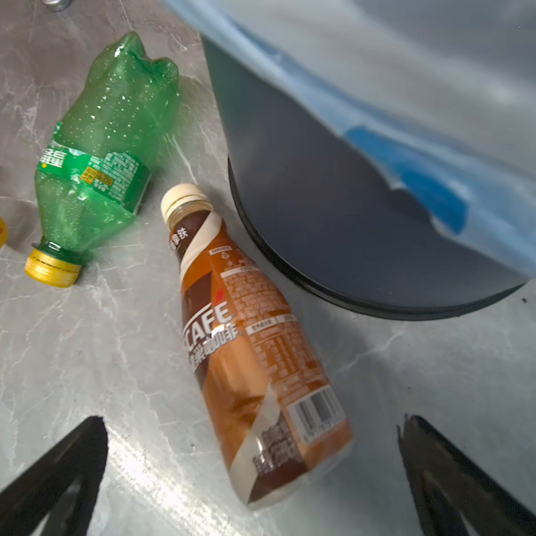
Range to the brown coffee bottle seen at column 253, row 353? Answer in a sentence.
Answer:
From the viewpoint of this photo, the brown coffee bottle seen at column 253, row 353 is 0.128 meters away.
